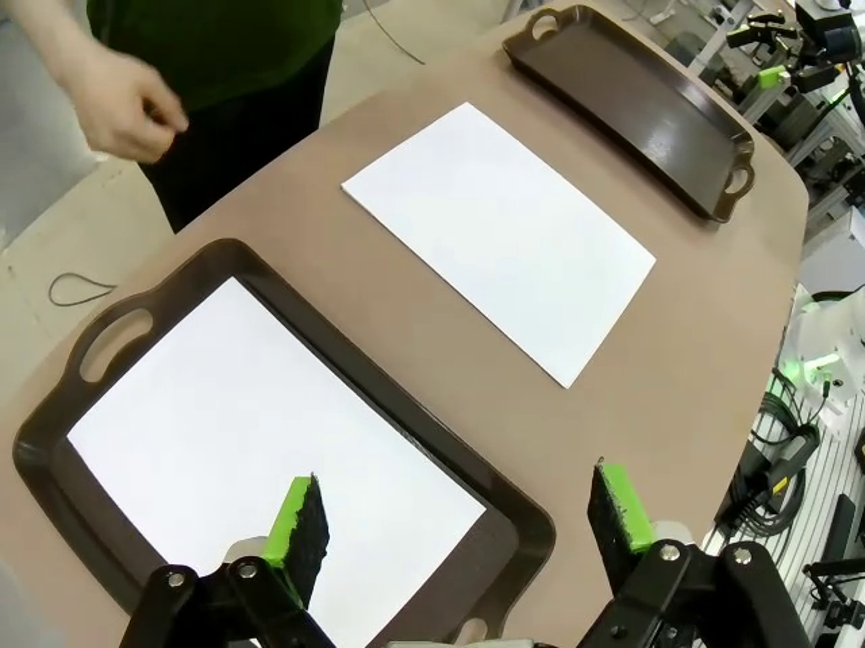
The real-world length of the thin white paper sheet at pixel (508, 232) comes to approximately 299 millimeters.
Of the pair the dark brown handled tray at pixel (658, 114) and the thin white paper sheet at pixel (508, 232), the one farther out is the dark brown handled tray.
